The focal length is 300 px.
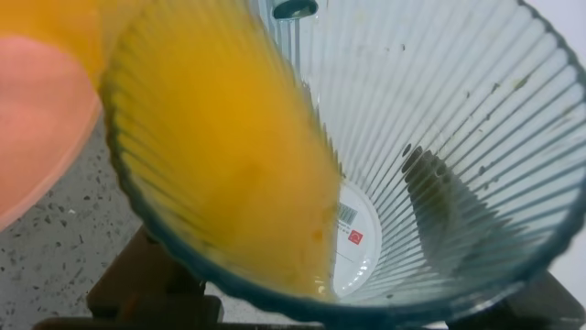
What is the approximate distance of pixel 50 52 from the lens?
0.098 metres

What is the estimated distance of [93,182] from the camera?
162mm

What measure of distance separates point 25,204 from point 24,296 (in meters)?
0.091

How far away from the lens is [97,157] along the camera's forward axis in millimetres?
164

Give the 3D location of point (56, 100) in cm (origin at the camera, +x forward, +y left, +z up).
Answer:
(9.2, 7.4, 2.1)

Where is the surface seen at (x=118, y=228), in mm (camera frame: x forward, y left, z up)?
(174, 102, -36)

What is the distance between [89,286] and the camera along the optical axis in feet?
0.514

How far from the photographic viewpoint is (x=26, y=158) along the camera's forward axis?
0.082 m

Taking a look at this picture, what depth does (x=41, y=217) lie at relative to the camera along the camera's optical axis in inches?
5.42

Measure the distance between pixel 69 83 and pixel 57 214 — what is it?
0.082 meters

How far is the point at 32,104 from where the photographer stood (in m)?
0.092

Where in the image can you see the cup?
(439,119)

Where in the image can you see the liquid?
(220, 174)

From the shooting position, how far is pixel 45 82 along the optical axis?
0.310 feet

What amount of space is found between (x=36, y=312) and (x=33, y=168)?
0.319 feet
